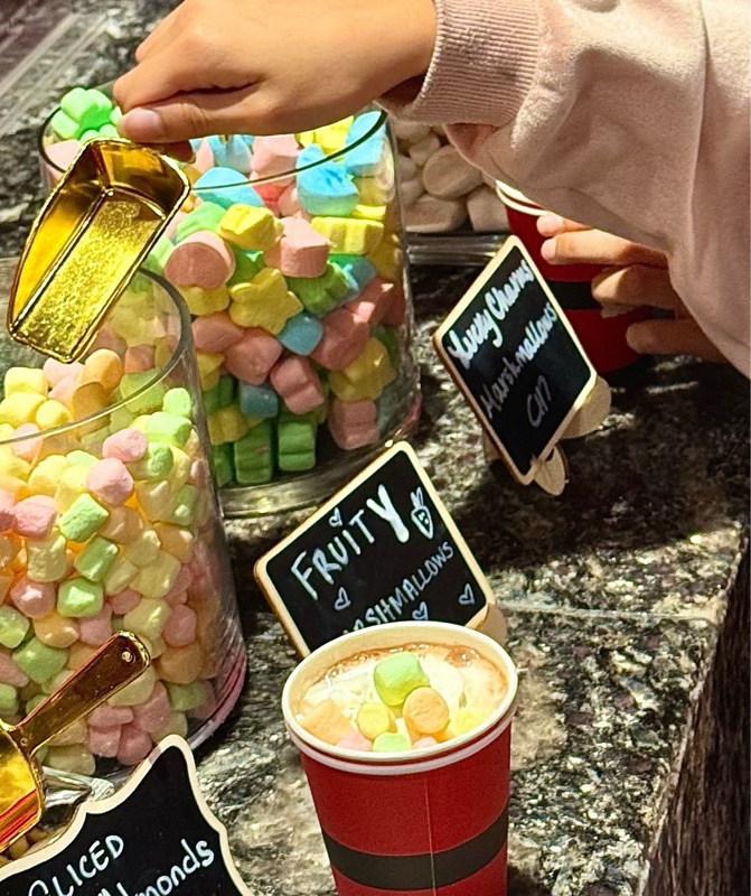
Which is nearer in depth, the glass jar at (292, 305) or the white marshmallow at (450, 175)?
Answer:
The glass jar
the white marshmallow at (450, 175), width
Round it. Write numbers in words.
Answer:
Three centimetres
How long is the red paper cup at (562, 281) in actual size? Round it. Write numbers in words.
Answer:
Eleven centimetres
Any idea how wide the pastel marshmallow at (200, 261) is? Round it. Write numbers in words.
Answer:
Three centimetres
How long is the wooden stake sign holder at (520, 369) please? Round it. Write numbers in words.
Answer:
Eleven centimetres
